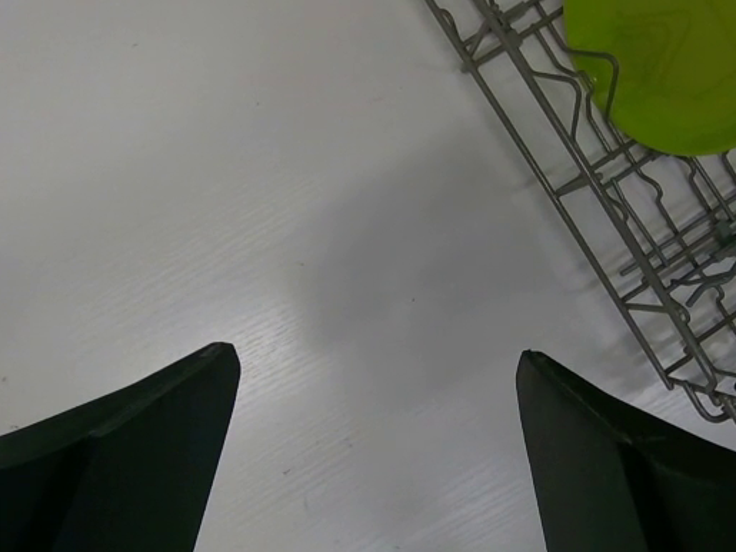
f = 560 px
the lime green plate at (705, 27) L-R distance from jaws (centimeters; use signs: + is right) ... 16.8
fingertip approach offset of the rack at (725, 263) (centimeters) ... 18.9
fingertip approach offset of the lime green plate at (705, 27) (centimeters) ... 21.6
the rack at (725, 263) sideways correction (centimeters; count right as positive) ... 23.8
